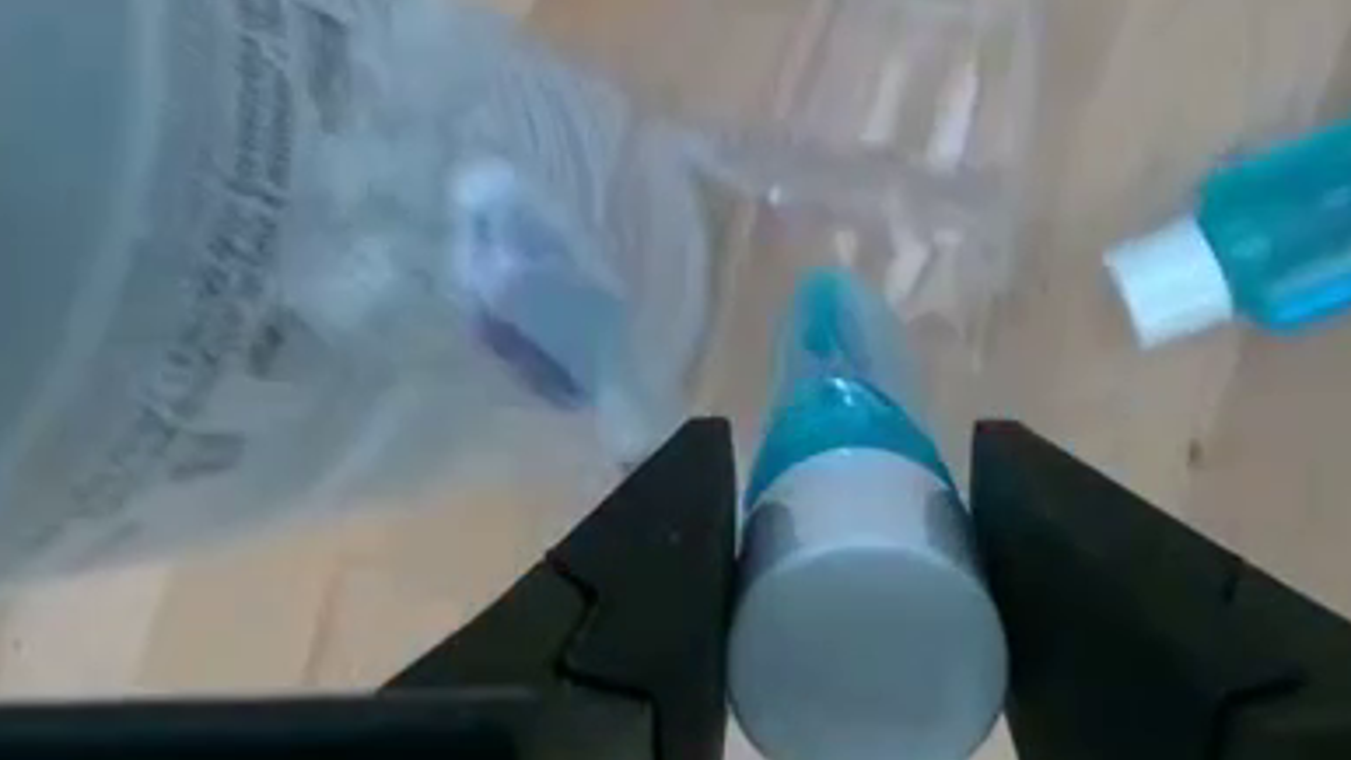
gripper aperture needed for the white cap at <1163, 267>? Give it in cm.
2 cm
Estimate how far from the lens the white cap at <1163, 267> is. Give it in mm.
230 mm
